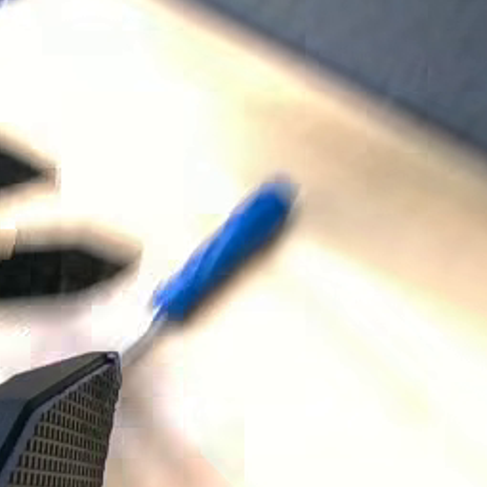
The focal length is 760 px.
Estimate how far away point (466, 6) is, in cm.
34.0
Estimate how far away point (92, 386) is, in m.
0.092
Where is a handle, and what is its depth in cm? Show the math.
Position in the image: (260, 214)
Endpoints: (158, 318), (291, 186)
Apparent span = √((291 − 158)² + (318 − 186)²) = 187 px
Real span ≈ 9.0 cm
Depth = focal length × real span / apparent span = 760 × 9.0 / 187 = 36.6 cm
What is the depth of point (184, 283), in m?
0.352
